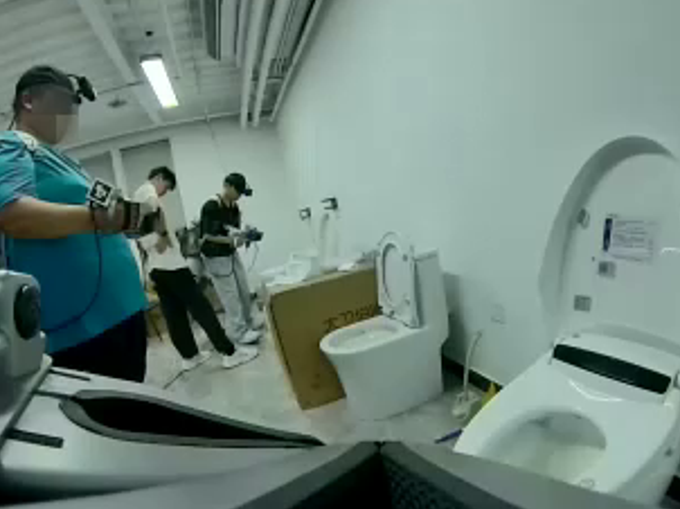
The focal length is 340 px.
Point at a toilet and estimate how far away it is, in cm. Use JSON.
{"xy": [383, 359], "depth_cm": 144.2}
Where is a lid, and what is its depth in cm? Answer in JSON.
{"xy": [629, 251], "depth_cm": 70.5}
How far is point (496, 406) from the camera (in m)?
0.78
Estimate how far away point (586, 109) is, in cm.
73.3
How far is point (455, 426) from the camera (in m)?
1.36
